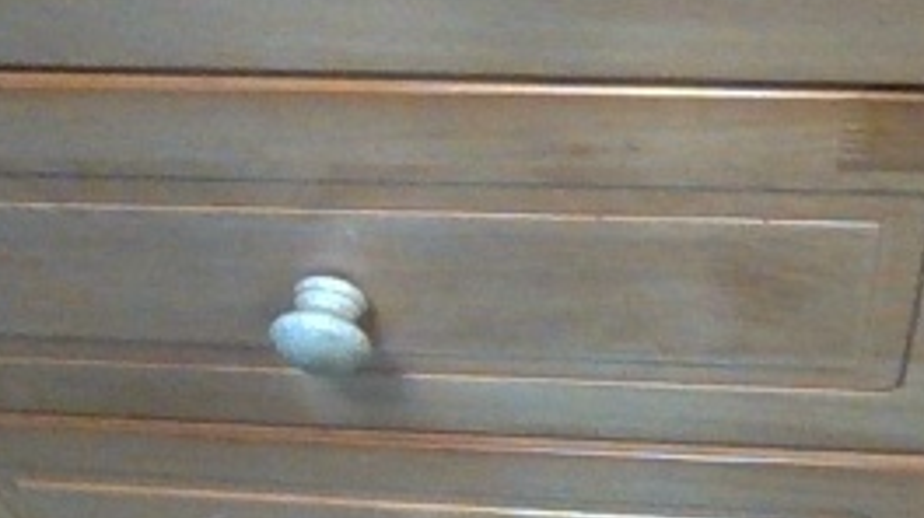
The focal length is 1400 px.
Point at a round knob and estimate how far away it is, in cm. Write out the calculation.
Position in the image: (316, 337)
Edge pixels: (322, 278), (322, 372)
Apparent size = 372 - 278 = 94 px
Physical size: about 2.3 cm
Depth = focal length * physical size / apparent size = 1400 * 2.3 / 94 = 34.3 cm
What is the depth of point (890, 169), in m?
0.29
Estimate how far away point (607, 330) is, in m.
0.35
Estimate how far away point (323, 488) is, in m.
0.44
